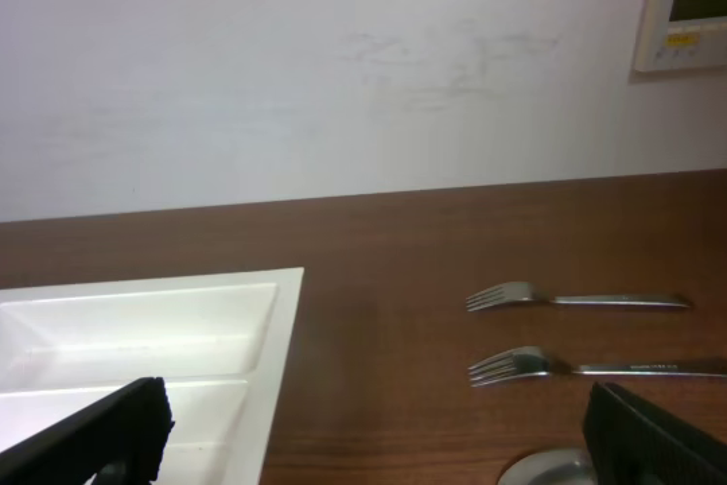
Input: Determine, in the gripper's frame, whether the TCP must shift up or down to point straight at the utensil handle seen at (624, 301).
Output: down
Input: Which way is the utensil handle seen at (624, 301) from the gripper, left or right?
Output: right
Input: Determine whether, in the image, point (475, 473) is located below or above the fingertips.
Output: below
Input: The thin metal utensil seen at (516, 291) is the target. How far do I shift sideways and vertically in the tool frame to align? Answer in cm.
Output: right by 12.8 cm / down by 13.5 cm
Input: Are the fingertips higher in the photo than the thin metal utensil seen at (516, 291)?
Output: no
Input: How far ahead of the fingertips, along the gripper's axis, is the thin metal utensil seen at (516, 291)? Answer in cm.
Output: 27.0 cm
